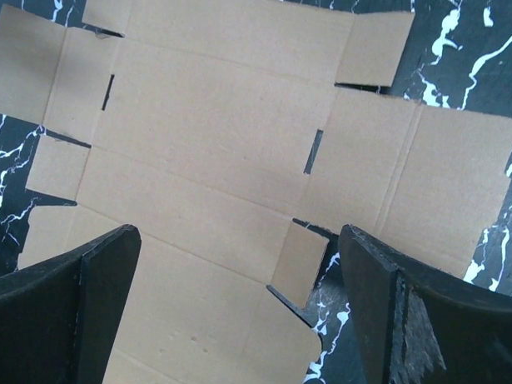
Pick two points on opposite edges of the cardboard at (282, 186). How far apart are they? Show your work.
Physical span ≈ 36.0 cm
Edges: (27, 186), (506, 186)
Apparent span = 506 - 27 = 479 px
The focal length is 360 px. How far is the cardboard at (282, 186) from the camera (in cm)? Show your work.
Depth = focal length · physical span / apparent span = 360 · 36.0 / 479 = 27.1 cm
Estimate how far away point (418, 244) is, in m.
0.217
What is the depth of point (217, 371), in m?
0.253
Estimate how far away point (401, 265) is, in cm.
9.7
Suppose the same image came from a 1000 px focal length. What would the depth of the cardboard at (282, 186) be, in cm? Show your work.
Depth = focal length · physical span / apparent span = 1000 · 36.0 / 479 = 75.2 cm
